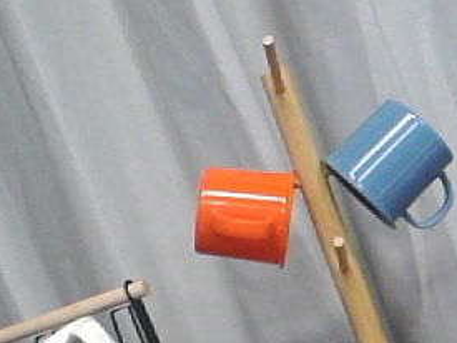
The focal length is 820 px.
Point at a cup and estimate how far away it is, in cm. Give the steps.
Position in the image: (393, 155)
Endpoints: (367, 205), (437, 135)
Size in pixels = √((437 − 367)² + (205 − 135)²) = 99 px
True size ≈ 7.2 cm
Distance from the camera = focal length × true size / size in pixels = 820 × 7.2 / 99 = 59.6 cm
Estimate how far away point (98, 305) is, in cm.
67.5
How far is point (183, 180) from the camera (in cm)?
81.5
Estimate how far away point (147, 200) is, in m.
0.831
